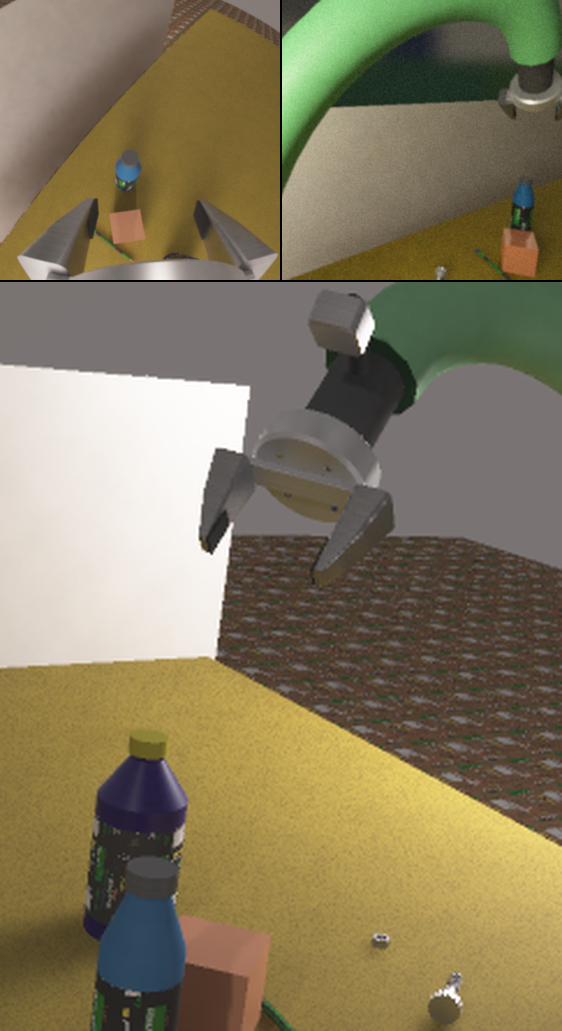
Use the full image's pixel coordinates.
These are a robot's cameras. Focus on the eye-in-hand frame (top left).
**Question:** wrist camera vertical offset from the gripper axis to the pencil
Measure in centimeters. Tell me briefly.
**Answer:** Roughly 27.0 cm down.

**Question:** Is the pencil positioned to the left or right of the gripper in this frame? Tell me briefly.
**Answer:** That's left.

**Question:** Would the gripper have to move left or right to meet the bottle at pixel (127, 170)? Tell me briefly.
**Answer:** It's left for the bottle at pixel (127, 170).

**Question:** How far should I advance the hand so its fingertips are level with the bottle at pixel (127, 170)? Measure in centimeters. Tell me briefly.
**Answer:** I'd say 19.7 cm.

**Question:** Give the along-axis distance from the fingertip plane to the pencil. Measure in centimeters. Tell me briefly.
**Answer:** Roughly 17.7 cm ahead of the tips.

